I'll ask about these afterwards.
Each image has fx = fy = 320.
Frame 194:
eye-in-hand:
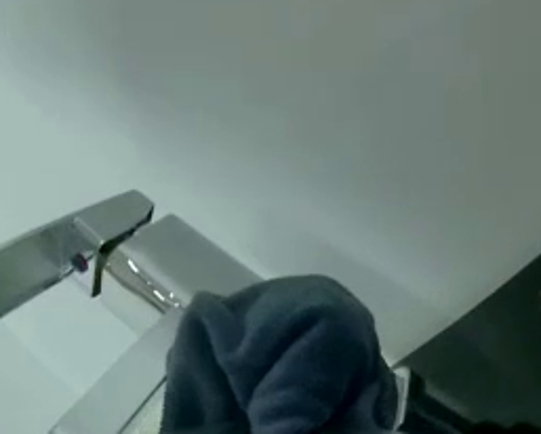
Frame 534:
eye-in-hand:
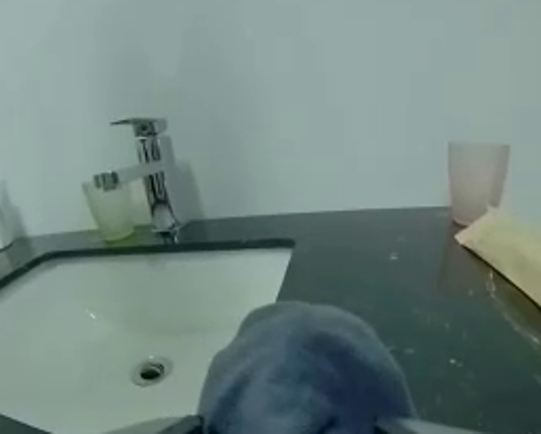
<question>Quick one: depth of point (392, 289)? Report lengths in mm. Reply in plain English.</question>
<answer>The camera sees point (392, 289) at a depth of 248 millimetres.</answer>
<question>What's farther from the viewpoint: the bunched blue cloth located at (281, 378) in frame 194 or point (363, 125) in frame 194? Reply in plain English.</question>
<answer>Comparing point (363, 125) in frame 194 and the bunched blue cloth located at (281, 378) in frame 194, the more distant object is point (363, 125) in frame 194.</answer>
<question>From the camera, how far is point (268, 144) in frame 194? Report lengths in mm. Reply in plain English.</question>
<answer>Point (268, 144) in frame 194 sits 166 millimetres from the camera.</answer>
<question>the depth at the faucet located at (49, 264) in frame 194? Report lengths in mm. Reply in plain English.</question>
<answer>The depth of the faucet located at (49, 264) in frame 194 is 120 millimetres.</answer>
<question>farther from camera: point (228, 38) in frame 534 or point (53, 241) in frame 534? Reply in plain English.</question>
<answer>Depth comparison of point (228, 38) in frame 534 and point (53, 241) in frame 534: the farther is point (53, 241) in frame 534.</answer>
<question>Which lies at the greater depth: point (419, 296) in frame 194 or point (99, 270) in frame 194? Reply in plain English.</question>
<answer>Between point (419, 296) in frame 194 and point (99, 270) in frame 194, the more distant from the lens is point (419, 296) in frame 194.</answer>
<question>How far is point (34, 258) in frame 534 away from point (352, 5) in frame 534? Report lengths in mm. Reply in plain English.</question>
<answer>Point (352, 5) in frame 534 lies at a distance from point (34, 258) in frame 534 of about 649 millimetres.</answer>
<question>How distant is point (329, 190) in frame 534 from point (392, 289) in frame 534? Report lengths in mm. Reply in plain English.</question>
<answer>distance from point (392, 289) in frame 534 to point (329, 190) in frame 534 is roughly 281 millimetres</answer>
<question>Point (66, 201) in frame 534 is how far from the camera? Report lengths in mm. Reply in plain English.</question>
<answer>The distance between the camera and point (66, 201) in frame 534 comes out to 614 millimetres.</answer>
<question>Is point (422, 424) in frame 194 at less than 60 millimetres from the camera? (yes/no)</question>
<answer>no</answer>
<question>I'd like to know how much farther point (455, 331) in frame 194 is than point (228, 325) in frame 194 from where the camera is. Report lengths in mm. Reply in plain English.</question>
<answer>Along the viewing axis, point (455, 331) in frame 194 lies beyond point (228, 325) in frame 194 by 31 millimetres.</answer>
